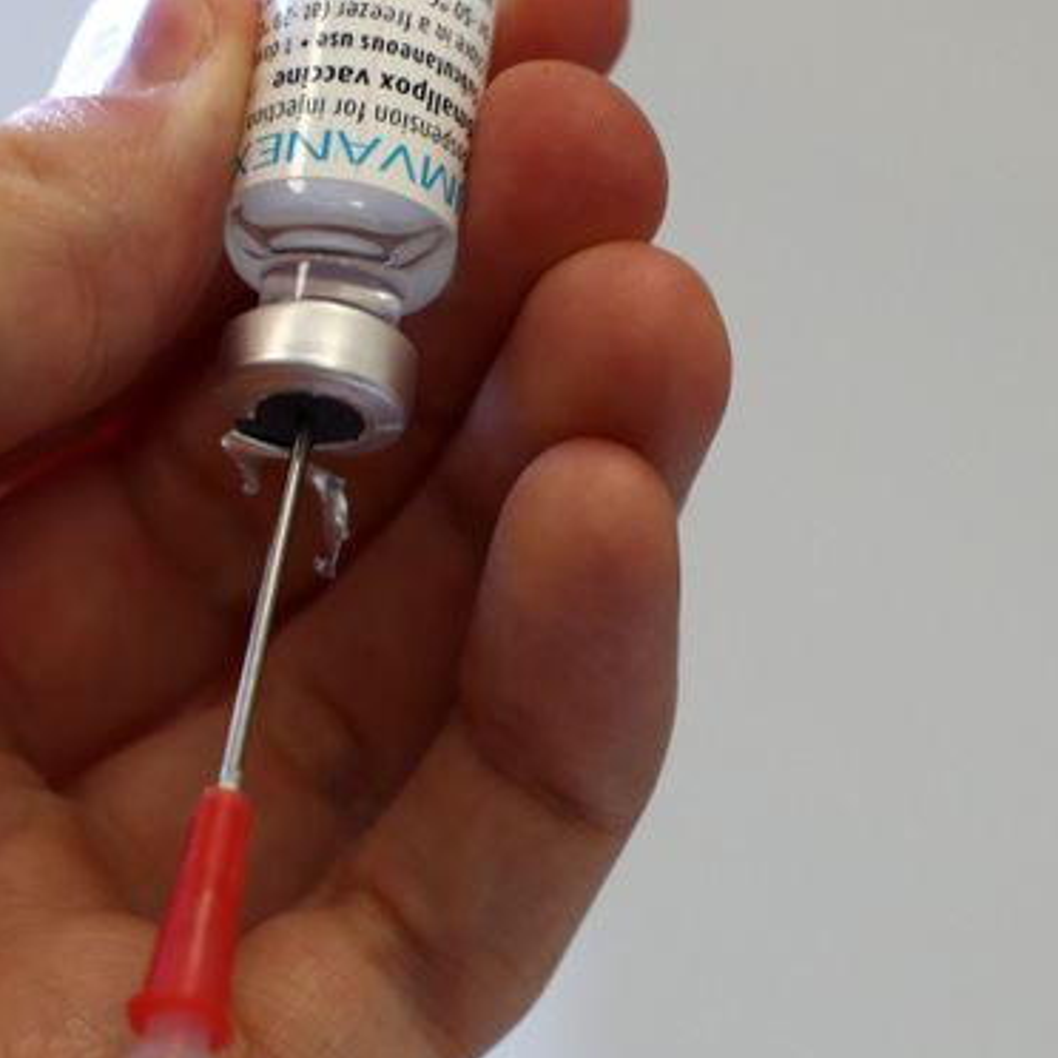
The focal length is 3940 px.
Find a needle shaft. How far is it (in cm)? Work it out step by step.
Location: (263, 615)
Edge pixels: (223, 786), (302, 428)
Span in pixels = sqrt((302 - 223)^2 + (786 - 428)^2) = 367 px
Physical span ≈ 2.3 cm
Depth = focal length * physical span / span in pixels = 3940 * 2.3 / 367 = 24.7 cm
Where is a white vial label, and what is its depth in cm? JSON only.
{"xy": [371, 58], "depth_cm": 25.4}
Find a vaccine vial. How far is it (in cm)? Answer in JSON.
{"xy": [354, 163], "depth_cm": 25.3}
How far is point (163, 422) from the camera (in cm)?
28.0
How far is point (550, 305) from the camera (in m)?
0.262
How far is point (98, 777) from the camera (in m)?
0.284
